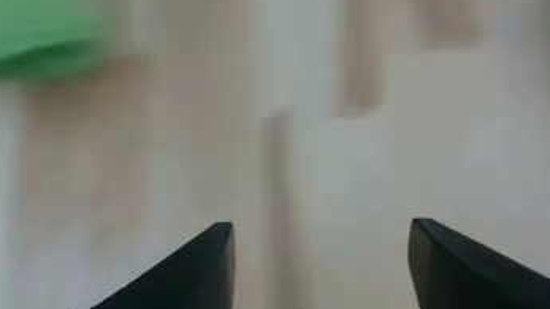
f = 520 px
**So how far away from us is the point at [127, 160] in this picture? A rough figure will do. Don't use digits.**
one hundred eighty-eight millimetres

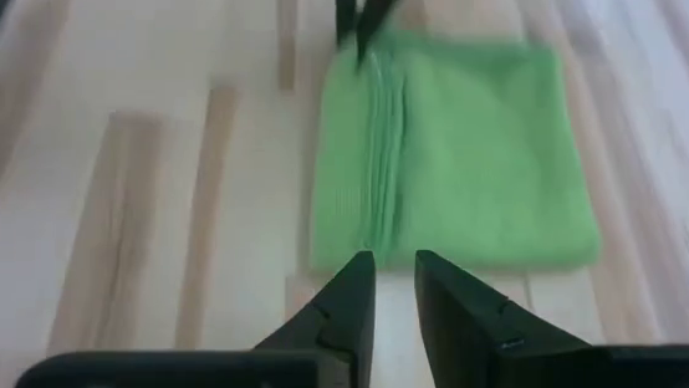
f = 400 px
**So how far away from us is the point at [517, 309] in this picture? A rough figure will do. Don't use digits.**
seventy millimetres

